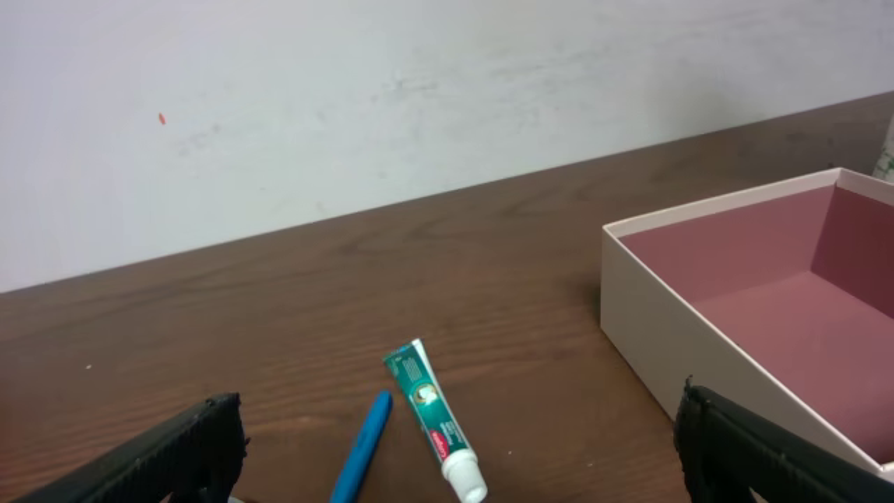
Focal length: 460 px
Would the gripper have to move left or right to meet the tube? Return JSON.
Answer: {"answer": "left"}
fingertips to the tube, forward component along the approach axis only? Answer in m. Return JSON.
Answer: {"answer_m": 0.192}
